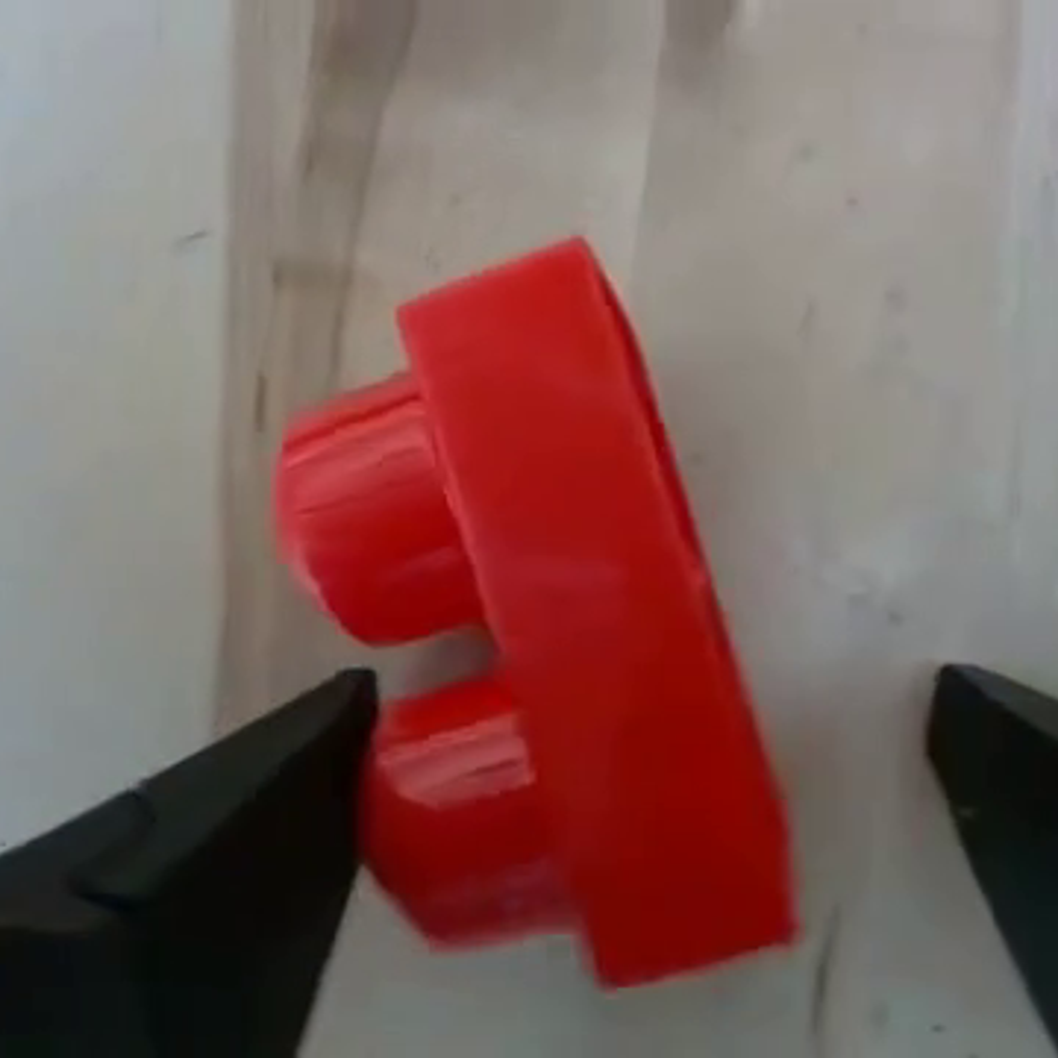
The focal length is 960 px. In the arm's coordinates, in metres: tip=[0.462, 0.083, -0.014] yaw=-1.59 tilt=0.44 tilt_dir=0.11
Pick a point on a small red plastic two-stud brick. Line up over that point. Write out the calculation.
Small red plastic two-stud brick: at (483, 504)
Spot straight below the gripper: (666, 704)
Gap right in the picture ≈ -0.015 m
Gap up in the picture ≈ 0.020 m
Picture right, in the arm's axes = (cos(yaw), sin(yaw)) = (cos(-1.59), sin(-1.59)) = (-0.019, -1.000)
Picture up, in the arm's axes = (-sin(yaw), cos(yaw)) = (1.000, -0.019)
Move = gap right × picture right + gap up × picture up = -0.015 × (-0.019, -1.000) + 0.020 × (1.000, -0.019) = (0.020, 0.015) m
Goal = tip + move = (0.462, 0.083) + (0.020, 0.015) = (0.482, 0.098) m
Length of the move = √(0.020² + 0.015²) = 0.025 m
Lined up before the move (within 0.02 m)? 0.025 ≥ 0.02, so no
